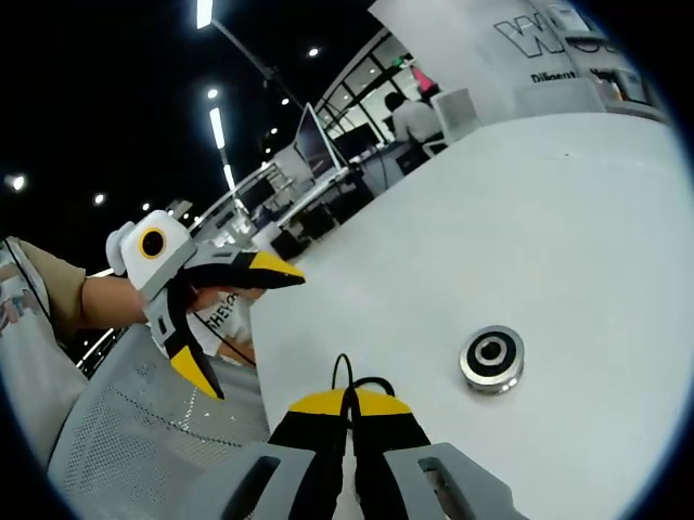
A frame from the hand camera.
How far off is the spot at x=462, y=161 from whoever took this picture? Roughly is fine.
Looks like 477 mm.

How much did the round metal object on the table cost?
The photo can't tell us what it cost.

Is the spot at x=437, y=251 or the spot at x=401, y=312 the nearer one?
The spot at x=401, y=312, by the look of it.

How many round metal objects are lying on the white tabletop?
Just one.

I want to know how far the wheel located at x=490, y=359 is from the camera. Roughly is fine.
About 109 mm from the camera.

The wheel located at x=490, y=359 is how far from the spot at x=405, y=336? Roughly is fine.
86 mm or so.

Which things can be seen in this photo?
There is a white table, a round metal and black part, grippers with yellow tips, chairs, monitors, ceiling lights and people.

